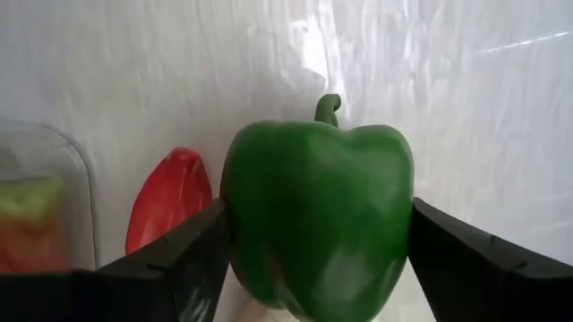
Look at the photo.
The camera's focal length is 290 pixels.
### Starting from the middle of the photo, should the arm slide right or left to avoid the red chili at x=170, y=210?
Right.

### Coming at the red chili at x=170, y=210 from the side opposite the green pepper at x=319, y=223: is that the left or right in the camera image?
Left.

